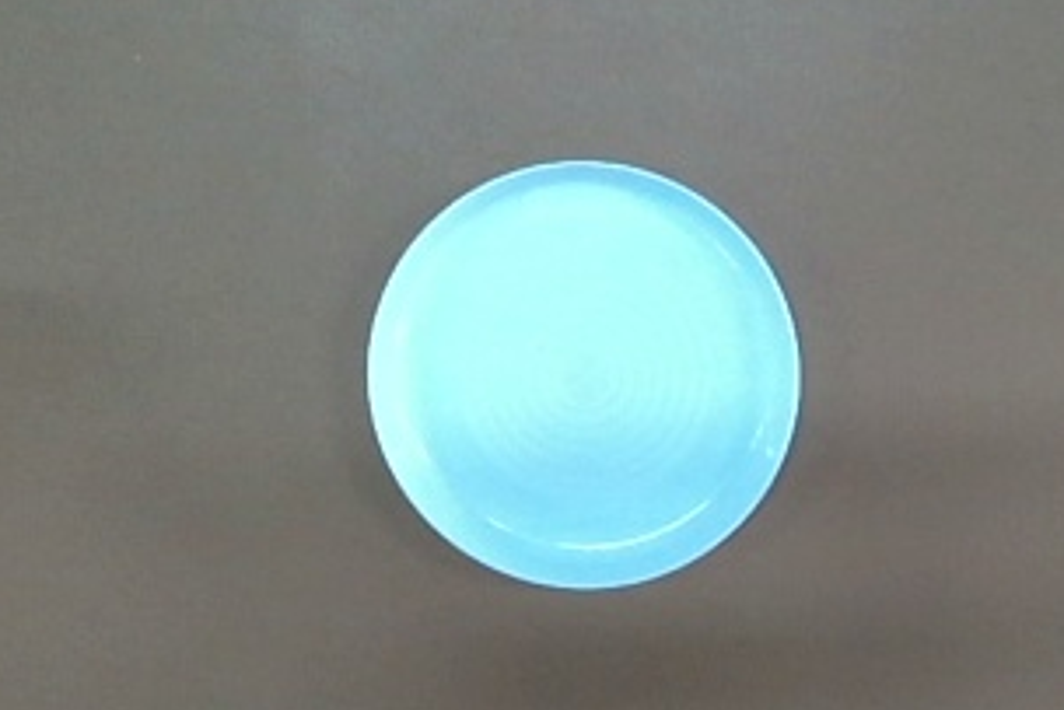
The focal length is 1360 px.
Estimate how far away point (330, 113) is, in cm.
56.6
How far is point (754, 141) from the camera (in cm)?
57.4
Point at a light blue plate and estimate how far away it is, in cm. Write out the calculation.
Location: (579, 358)
Edges: (369, 374), (799, 374)
Size in pixels = 799 − 369 = 430 px
Physical size ≈ 18.5 cm
Distance from the camera = focal length × physical size ÷ size in pixels = 1360 × 18.5 ÷ 430 = 58.5 cm
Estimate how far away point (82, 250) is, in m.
0.577
